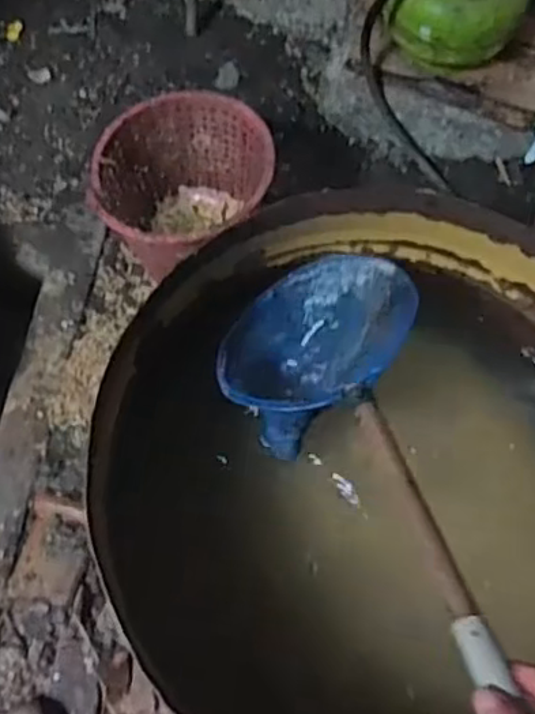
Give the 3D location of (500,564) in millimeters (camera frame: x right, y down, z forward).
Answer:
(277, 247, 1008)

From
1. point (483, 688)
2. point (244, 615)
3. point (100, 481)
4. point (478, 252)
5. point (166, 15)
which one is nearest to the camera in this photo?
point (483, 688)

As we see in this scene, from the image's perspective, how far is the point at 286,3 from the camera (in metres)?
1.71

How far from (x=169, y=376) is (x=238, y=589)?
0.28m

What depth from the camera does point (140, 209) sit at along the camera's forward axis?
1.48m

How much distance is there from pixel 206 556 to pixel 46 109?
1.03 m

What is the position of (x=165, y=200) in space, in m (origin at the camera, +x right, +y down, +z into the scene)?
(-0.195, -0.297, 1.486)

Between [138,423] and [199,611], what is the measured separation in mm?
248

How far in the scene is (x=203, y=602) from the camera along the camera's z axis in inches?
39.63

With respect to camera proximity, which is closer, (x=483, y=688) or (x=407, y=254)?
(x=483, y=688)

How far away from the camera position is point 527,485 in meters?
1.00

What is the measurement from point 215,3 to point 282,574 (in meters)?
1.24

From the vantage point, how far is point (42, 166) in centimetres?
154.1

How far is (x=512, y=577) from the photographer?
1004 millimetres

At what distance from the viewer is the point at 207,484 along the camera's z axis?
99.4 centimetres

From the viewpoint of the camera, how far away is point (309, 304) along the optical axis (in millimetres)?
927

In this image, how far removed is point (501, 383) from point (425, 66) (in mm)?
776

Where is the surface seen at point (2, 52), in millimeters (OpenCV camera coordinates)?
(-568, -652, 1619)

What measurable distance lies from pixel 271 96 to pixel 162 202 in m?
0.34

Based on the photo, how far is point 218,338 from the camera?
93.7 cm

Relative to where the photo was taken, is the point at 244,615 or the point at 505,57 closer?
the point at 244,615

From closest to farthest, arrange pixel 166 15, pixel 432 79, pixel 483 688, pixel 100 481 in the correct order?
pixel 483 688 → pixel 100 481 → pixel 432 79 → pixel 166 15

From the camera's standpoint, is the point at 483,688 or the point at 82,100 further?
the point at 82,100
